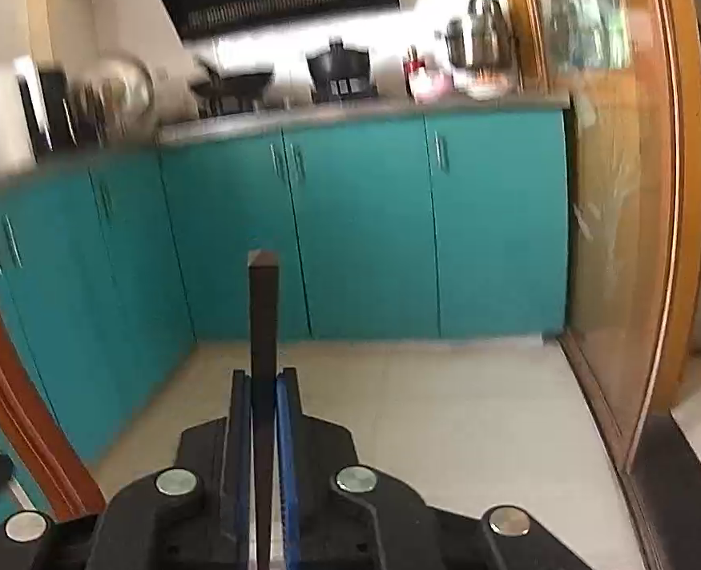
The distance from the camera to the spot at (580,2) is 1044mm.
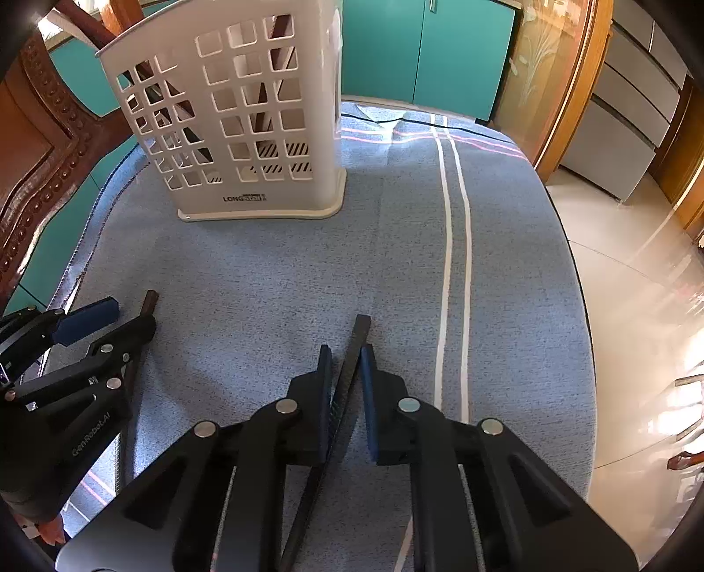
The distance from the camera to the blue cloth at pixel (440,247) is 155mm.
